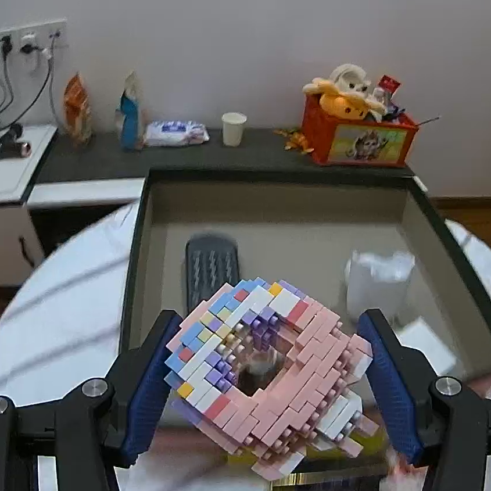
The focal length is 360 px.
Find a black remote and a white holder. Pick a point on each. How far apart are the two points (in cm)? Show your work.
Black remote: pixel (212, 269), depth ≈ 28.7 cm
White holder: pixel (378, 284), depth ≈ 25.8 cm
Gap in the image plane ≈ 12.8 cm
Depth gap = 28.7 − 25.8 = 2.9 cm
Straight-line distance = √(gap in the image plane² + depth gap²) = √(12.8² + 2.9²) = 13.1 cm
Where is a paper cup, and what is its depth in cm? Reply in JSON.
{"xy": [234, 128], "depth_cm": 105.2}
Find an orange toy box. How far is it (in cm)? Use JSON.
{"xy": [358, 133], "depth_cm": 102.2}
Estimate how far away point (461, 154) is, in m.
1.501
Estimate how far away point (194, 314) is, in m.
0.101
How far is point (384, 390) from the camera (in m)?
0.088
